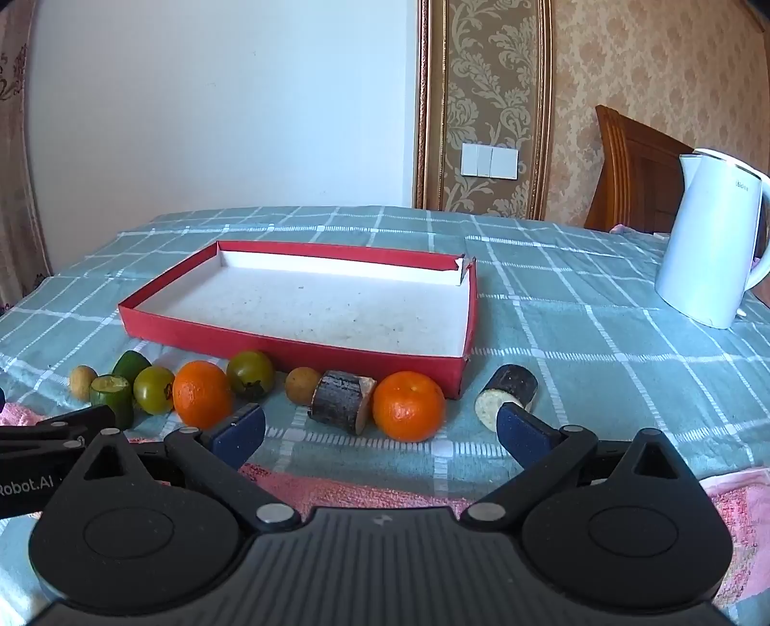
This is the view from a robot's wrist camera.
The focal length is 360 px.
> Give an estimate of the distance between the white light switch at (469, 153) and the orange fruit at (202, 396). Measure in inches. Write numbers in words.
Thirty-six inches.
